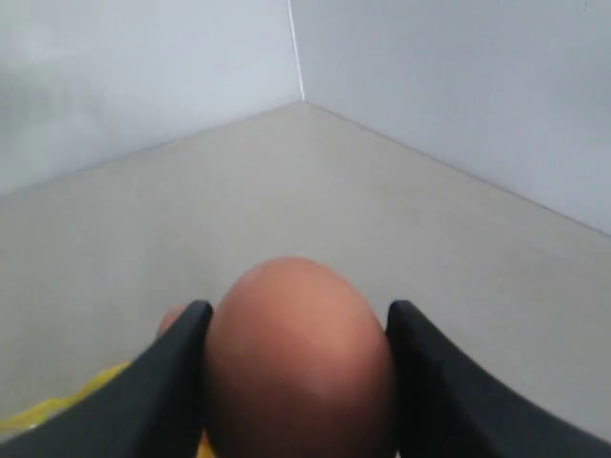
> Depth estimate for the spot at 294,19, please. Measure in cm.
75.2 cm.
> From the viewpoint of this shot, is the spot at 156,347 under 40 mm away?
No.
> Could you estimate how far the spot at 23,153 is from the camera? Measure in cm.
66.5 cm.
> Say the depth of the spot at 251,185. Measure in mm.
581 mm.
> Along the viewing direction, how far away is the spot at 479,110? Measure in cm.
47.0 cm.
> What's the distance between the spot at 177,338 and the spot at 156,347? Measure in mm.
5 mm.
